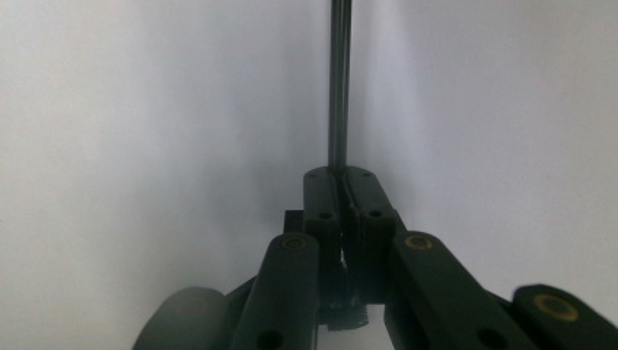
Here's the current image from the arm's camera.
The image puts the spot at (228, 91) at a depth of 10.8 cm.
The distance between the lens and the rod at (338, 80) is 10.0 cm.
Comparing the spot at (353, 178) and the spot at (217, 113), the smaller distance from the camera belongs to the spot at (353, 178).
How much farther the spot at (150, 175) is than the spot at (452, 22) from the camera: 2.1 cm.
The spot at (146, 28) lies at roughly 10.5 cm from the camera.
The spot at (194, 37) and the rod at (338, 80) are 5.0 cm apart.
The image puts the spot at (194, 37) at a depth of 10.4 cm.
